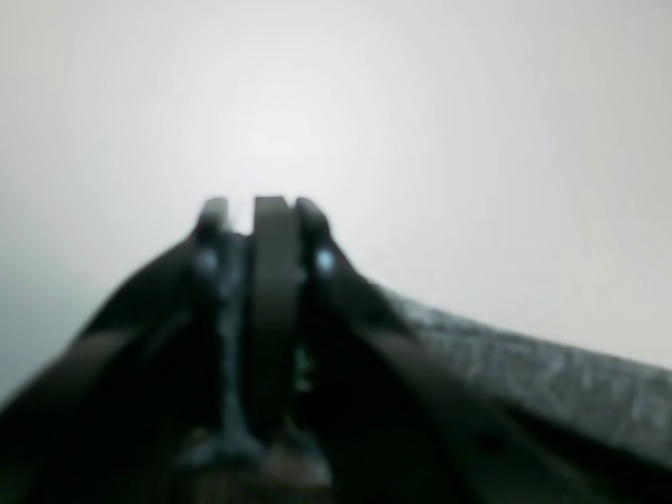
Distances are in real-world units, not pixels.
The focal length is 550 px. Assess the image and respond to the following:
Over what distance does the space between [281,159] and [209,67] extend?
0.049 meters

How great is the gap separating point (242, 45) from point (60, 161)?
3.43 inches

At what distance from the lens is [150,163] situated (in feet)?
0.685

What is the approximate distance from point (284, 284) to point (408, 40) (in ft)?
0.556

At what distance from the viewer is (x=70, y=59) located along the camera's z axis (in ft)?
0.691

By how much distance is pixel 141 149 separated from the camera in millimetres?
209

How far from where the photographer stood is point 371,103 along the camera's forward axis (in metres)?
0.228

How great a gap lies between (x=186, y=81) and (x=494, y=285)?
14.5cm

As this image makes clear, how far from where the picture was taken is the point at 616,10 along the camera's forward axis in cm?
25.4

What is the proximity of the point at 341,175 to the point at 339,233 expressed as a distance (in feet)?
0.078

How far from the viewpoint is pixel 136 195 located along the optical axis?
0.205m

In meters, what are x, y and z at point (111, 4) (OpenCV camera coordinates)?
(-0.093, -0.103, 0.218)

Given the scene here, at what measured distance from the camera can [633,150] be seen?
24.2cm

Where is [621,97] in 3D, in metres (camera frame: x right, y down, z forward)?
(0.114, -0.063, 0.246)

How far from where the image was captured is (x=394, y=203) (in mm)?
221

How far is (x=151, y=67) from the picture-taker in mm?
216

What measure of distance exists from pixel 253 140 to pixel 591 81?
0.464 feet

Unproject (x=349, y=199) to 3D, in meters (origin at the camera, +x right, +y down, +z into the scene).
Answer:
(0.004, -0.020, 0.218)
